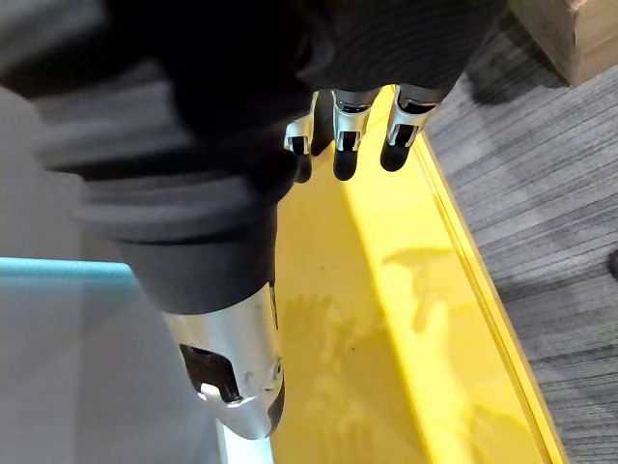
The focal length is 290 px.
**Question:** From the camera's point of view, how much farther is point 310,348 than point 205,396?
**Answer:** around 471 millimetres

**Question:** I'd like the distance from the camera to point 555,141.
**Answer:** around 520 millimetres

**Question:** What's the distance to point 235,287 from the camera position?
**Answer:** around 63 millimetres

**Question:** Let me know how far beyond point 233,326 point 515,434 sits along the viewing direction.
**Answer:** around 282 millimetres

**Question:** Can you tell how far point 560,387 is from the camera?
**Answer:** around 482 millimetres

